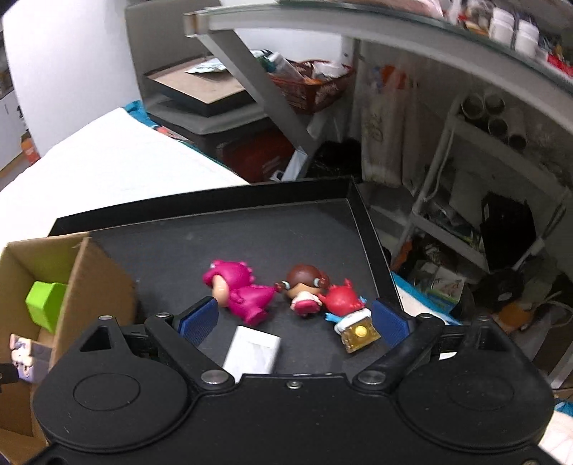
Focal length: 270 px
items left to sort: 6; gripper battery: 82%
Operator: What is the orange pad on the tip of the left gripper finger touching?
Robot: The pad is blue, not orange, and it isn't gripping anything.
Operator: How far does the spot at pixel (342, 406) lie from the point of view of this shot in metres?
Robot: 0.047
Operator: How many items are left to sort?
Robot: 6 items
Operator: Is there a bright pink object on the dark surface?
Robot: Yes, a bright pink object is lying on the dark surface.
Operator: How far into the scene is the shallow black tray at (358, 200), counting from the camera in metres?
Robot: 0.279
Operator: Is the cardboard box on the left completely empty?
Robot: No, there are items inside the cardboard box.
